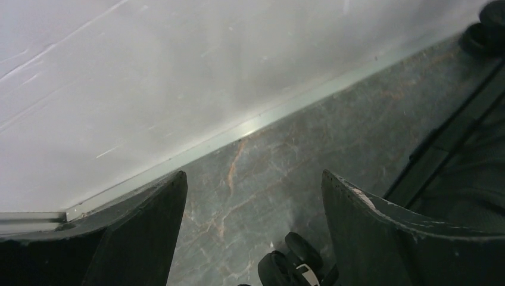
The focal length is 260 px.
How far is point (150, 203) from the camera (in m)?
0.10
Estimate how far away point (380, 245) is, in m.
0.08
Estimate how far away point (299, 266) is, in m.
0.29
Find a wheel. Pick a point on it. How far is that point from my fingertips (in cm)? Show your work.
Where the fingertips would meet: pixel (253, 176), depth ≈ 14.9 cm
Wheel: pixel (304, 254), depth ≈ 29.9 cm
Forward = object depth - fingertip depth = 29.9 - 14.9 = 15.0 cm
Right of the fingertips ≈ 5.7 cm
Down from the fingertips ≈ 11.1 cm
Distance = sqrt(forward^2 + right^2 + down^2) = sqrt(15.0^2 + 5.7^2 + 11.1^2) = 19.5 cm
